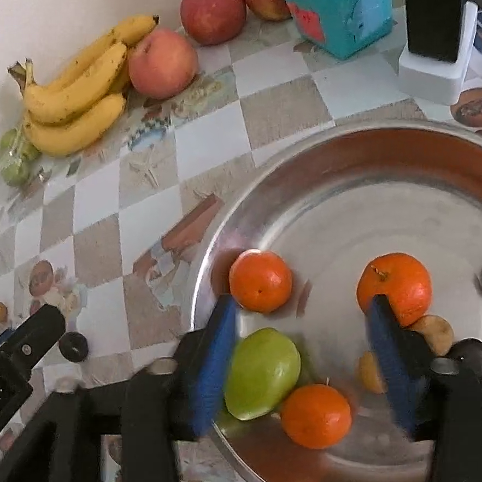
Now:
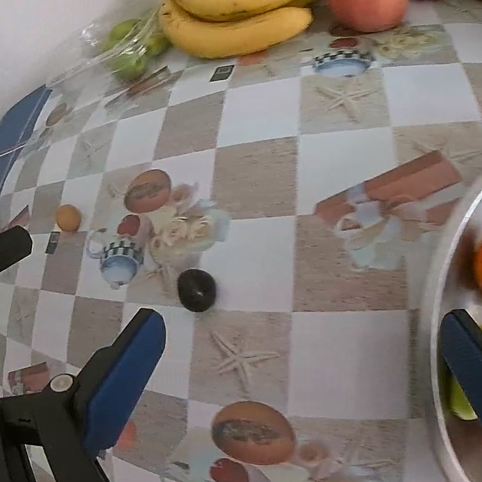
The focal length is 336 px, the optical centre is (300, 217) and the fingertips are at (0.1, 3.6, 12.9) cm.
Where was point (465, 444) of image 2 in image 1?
[254, 442]
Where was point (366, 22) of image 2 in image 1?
[161, 90]
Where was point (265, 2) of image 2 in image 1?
[84, 101]
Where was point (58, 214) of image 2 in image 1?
out of view
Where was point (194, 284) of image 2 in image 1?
[70, 343]
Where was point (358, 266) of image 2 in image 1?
[164, 307]
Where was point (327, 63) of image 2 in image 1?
[137, 139]
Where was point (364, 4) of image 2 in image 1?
[153, 78]
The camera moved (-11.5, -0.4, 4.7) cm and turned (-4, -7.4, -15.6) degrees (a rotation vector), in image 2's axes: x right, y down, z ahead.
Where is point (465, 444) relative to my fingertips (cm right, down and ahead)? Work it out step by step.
In image 1: (254, 442)
Lens distortion: too large to triangulate
Estimated depth ≈ 11.9 cm
Right of the camera ≈ 7.9 cm
Down from the camera ≈ 10.9 cm
From the fingertips = (right, down, depth) - fingertips = (7.9, 10.9, 11.9) - (0.1, 3.6, 12.9) = (7.8, 7.3, -1.0) cm
Between the fingers? no
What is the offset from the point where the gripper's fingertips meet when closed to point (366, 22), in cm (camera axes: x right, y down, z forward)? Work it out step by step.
In image 1: (161, 90)
Lens distortion: too large to triangulate
Estimated depth ≈ 24.6 cm
Right of the camera ≈ 5.6 cm
Down from the camera ≈ -16.6 cm
From the fingertips = (right, down, depth) - fingertips = (5.6, -16.6, 24.6) - (0.1, 3.6, 12.9) = (5.5, -20.2, 11.7) cm
Between the fingers? no
